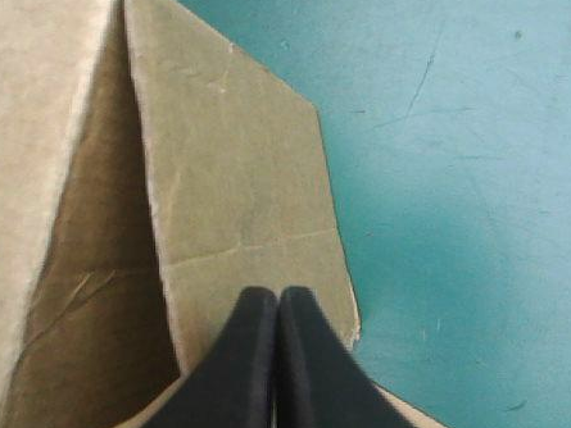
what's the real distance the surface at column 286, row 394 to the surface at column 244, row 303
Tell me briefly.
About 2.3 centimetres, straight-line.
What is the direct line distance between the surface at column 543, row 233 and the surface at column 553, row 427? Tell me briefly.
Roughly 7.8 centimetres in a straight line.
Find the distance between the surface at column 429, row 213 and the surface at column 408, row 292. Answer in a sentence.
The distance is about 3.5 centimetres.
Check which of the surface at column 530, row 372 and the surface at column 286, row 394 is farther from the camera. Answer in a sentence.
The surface at column 530, row 372 is further.
